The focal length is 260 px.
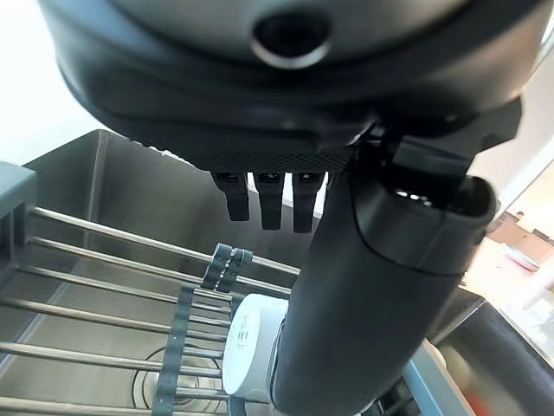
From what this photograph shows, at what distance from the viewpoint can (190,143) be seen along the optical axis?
0.208 ft

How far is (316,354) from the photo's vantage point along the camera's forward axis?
80 millimetres

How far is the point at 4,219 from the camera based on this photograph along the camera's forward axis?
0.17m

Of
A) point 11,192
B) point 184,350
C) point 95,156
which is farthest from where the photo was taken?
point 95,156

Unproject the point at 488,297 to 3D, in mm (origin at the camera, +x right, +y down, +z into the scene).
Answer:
(372, 147, 486)

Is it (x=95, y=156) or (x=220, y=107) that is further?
(x=95, y=156)

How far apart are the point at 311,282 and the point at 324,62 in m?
0.05

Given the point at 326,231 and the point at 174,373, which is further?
the point at 174,373

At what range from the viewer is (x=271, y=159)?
77 millimetres

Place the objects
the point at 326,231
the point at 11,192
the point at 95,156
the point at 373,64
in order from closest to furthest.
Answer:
the point at 373,64
the point at 326,231
the point at 11,192
the point at 95,156

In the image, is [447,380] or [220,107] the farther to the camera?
[447,380]

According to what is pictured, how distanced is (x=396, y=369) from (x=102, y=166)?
37.2cm

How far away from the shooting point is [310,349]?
81 millimetres

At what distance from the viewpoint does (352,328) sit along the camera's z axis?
0.231 feet

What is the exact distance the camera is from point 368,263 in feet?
0.20

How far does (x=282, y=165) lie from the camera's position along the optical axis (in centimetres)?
7.9

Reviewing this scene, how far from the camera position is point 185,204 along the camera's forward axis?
36.9 cm

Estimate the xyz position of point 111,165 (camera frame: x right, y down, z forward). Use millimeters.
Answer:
(-223, -66, 327)

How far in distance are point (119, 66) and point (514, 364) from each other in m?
0.60

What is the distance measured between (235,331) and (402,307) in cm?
20.6

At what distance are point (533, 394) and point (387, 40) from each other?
0.57 m

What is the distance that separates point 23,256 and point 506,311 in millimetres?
653

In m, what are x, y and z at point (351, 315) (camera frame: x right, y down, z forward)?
(0.016, 0.025, 0.069)
